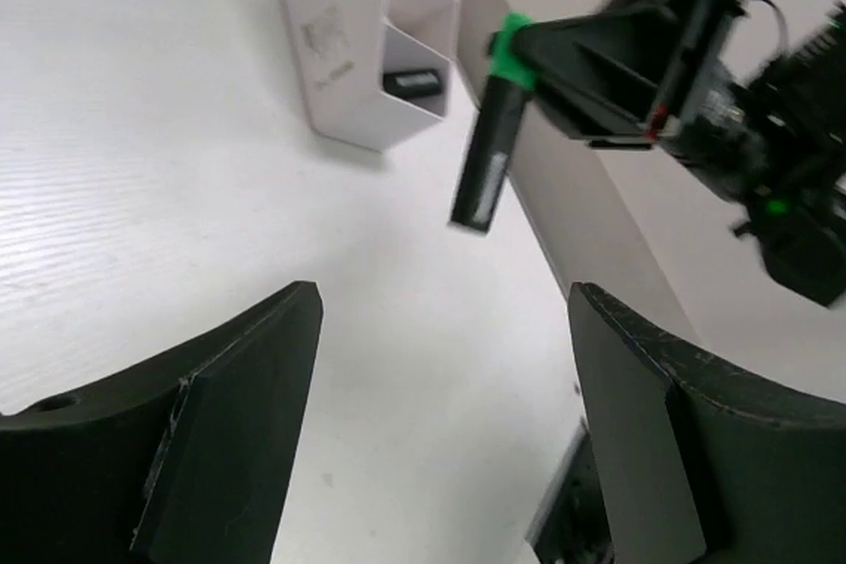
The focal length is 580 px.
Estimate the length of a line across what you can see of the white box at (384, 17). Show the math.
Actual size ≈ 14.3 cm
Edges: (286, 8), (456, 25)
Size in the image = √((456 − 286)² + (25 − 8)²) = 171 px
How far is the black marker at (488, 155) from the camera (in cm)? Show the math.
Actual size ≈ 7.3 cm
Edges: (466, 229), (511, 82)
Size in the image = √((511 − 466)² + (229 − 82)²) = 154 px
Distance = focal length × actual size / size in the image = 580 × 7.3 / 154 = 27.5 cm
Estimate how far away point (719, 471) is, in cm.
6.1
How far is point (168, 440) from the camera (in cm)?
7.4
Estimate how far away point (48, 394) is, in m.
0.24
